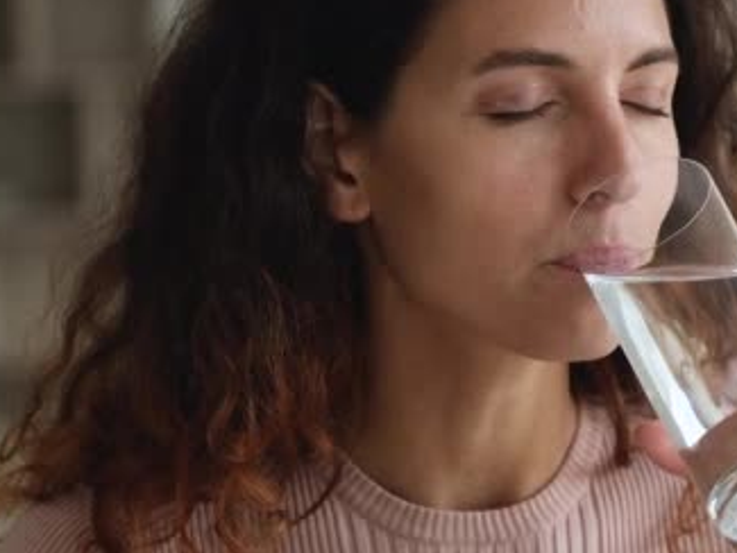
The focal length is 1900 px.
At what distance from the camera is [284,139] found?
129cm

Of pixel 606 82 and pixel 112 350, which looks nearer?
pixel 606 82

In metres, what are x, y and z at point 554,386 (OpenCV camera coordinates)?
(0.14, 0.08, 1.38)

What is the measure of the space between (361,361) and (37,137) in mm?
4604

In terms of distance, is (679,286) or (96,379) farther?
(96,379)

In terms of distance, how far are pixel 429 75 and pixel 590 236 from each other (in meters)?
0.16

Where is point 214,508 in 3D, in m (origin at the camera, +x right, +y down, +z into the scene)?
(-0.11, 0.16, 1.33)

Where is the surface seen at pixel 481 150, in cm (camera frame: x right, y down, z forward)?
(7, -8, 116)

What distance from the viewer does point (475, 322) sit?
3.94 ft

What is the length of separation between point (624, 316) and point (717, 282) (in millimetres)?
56

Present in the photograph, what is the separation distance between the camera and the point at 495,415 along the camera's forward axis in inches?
52.9

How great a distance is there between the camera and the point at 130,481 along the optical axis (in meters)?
1.32

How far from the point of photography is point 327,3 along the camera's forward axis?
49.7 inches

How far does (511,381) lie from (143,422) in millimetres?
260

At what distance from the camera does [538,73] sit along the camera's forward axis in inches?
45.3

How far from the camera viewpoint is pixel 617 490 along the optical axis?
1386 millimetres

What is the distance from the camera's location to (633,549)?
1375mm

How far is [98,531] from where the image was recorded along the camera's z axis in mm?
1303

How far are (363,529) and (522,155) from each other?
336 millimetres

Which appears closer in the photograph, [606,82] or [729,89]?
[606,82]

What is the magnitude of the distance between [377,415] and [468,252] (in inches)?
8.4
